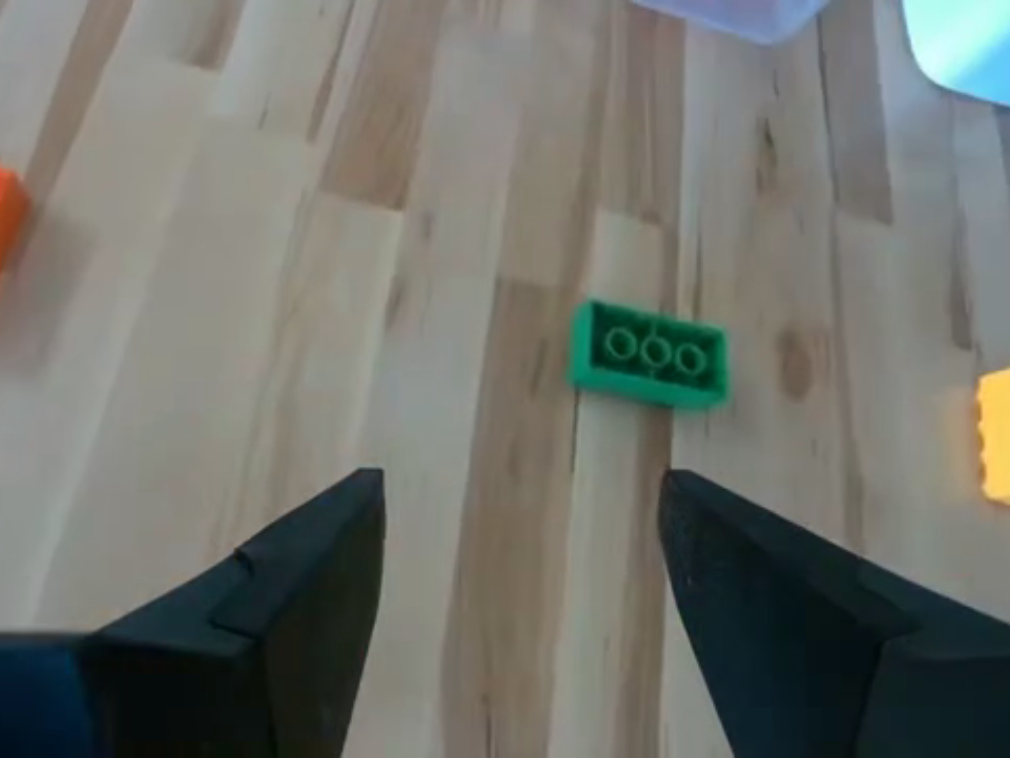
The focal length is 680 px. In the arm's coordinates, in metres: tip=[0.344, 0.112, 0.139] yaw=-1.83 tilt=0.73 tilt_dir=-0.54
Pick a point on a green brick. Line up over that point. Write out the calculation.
Green brick: pixel (649, 356)
Where the gripper would land: (404, 578)
Error right in the picture ≈ 0.100 m
Error up in the picture ≈ 0.091 m
Picture right, in the arm's axes = (cos(yaw), sin(yaw)) = (cos(-1.83), sin(-1.83)) = (-0.256, -0.967)
Picture up, in the arm's axes = (-sin(yaw), cos(yaw)) = (0.967, -0.256)
Move = error right · picture right + error up · picture up = 0.100 · (-0.256, -0.967) + 0.091 · (0.967, -0.256) = (0.062, -0.120) m
Goal = tip + move = (0.344, 0.112) + (0.062, -0.120) = (0.406, -0.008) m
Distance to move = √(0.062² + (-0.120)²) = 0.135 m
Lined up before the move (within 0.02 m)? 0.135 ≥ 0.02, so no
